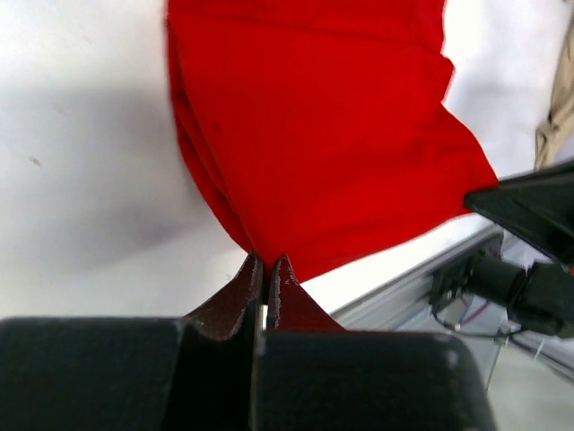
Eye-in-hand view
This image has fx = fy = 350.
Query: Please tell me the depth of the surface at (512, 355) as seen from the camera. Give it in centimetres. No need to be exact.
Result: 80 cm
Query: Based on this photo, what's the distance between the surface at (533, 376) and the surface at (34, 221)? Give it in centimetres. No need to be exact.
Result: 98 cm
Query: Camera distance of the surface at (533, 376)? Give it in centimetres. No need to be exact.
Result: 77 cm
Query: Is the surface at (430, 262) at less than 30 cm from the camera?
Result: nope
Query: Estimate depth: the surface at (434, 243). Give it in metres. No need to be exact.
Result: 0.43 m
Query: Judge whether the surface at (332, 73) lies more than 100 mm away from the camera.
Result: yep
